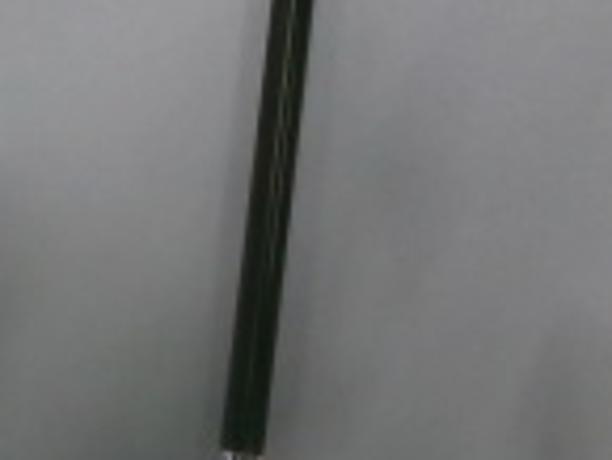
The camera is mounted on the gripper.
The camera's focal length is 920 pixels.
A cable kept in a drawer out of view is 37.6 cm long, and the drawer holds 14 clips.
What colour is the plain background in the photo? Grey
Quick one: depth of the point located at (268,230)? 128 mm
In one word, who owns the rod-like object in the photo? I can't tell who owns it from the photo.
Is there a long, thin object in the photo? Yes, there is a long, thin object in the photo.
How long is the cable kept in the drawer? The cable in the drawer is 37.6 cm long.
